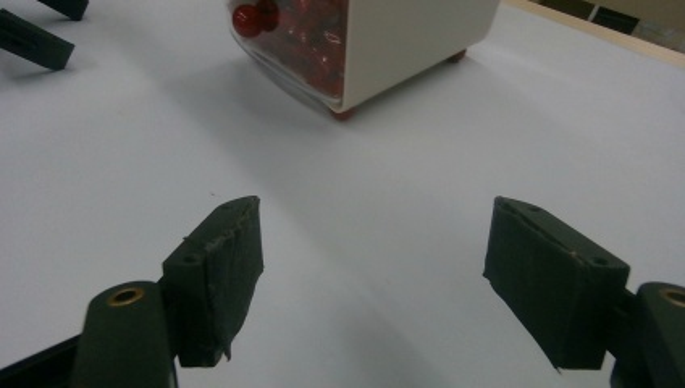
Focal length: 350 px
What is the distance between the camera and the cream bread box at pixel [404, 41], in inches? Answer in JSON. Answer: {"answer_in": 8.1}
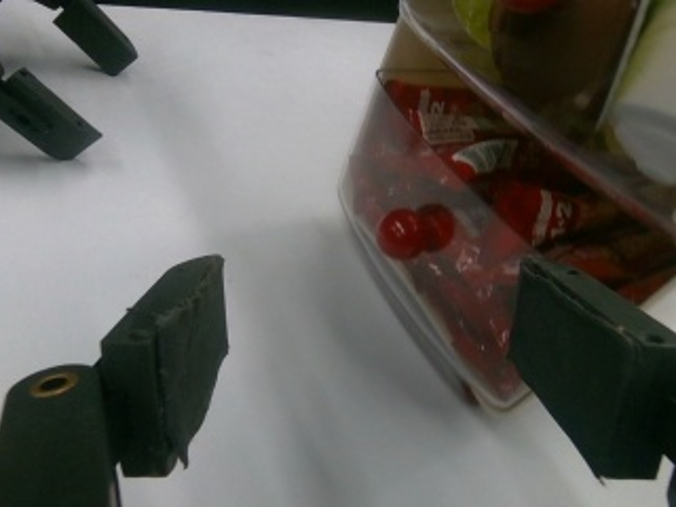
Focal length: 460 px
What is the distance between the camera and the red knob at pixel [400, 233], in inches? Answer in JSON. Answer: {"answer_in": 5.9}
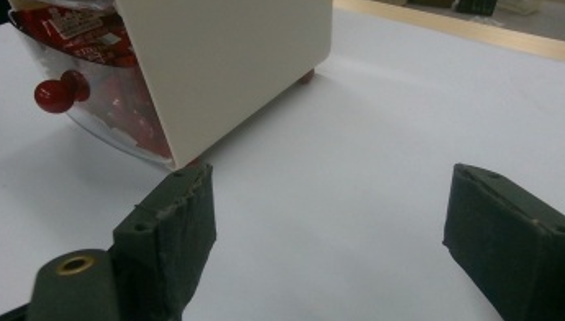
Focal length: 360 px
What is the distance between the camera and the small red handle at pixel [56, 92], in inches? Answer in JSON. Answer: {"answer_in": 7.3}
